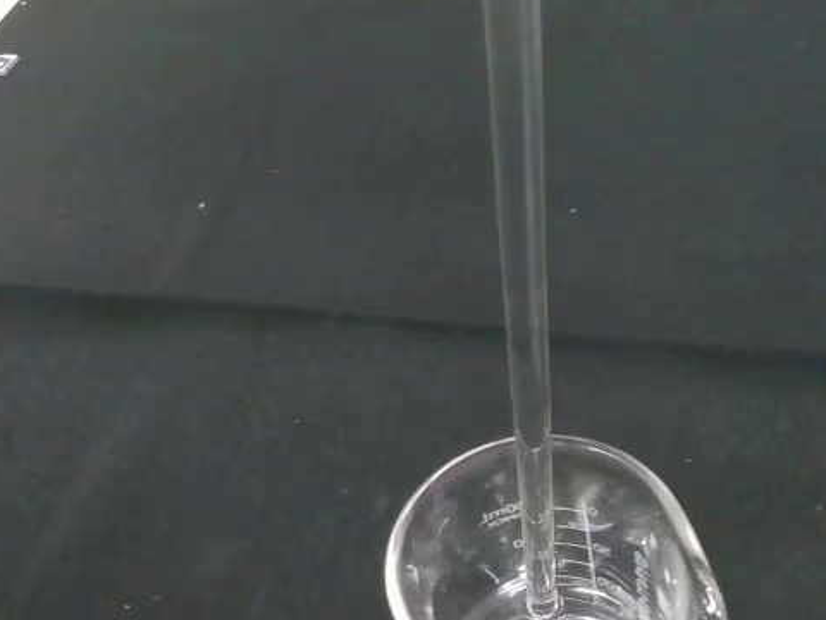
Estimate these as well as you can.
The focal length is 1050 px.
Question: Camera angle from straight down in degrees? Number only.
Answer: 46

